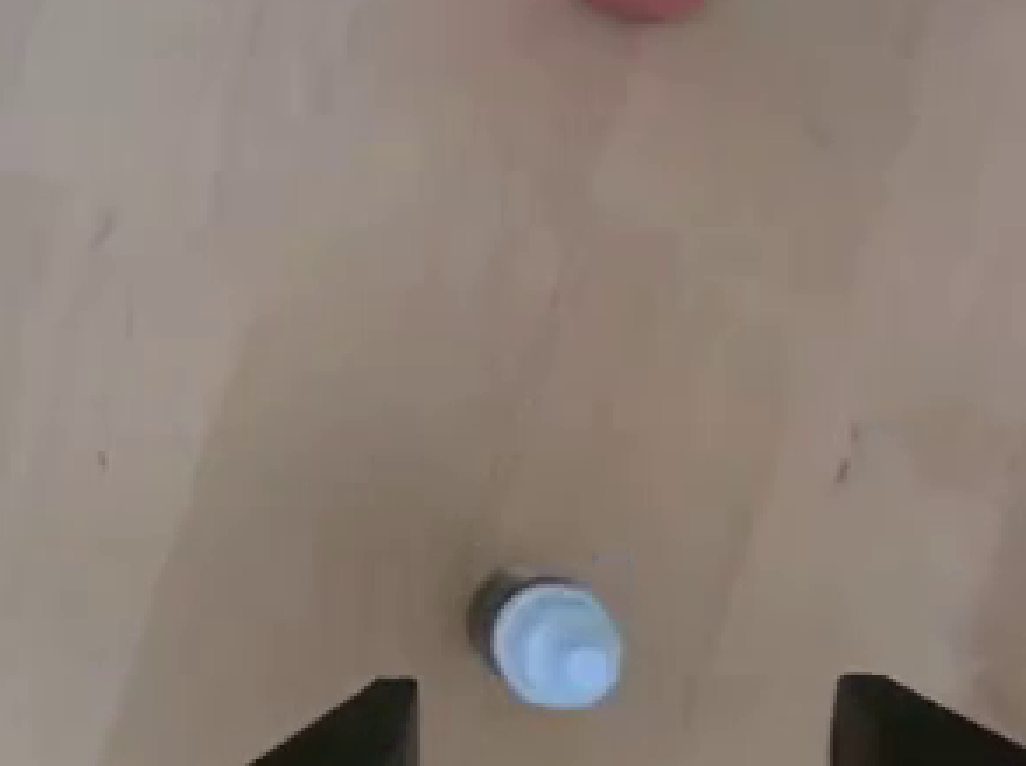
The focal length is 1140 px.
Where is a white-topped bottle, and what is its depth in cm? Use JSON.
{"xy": [551, 641], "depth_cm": 18.3}
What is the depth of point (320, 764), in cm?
9.1
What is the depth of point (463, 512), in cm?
19.7
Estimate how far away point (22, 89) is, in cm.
17.9
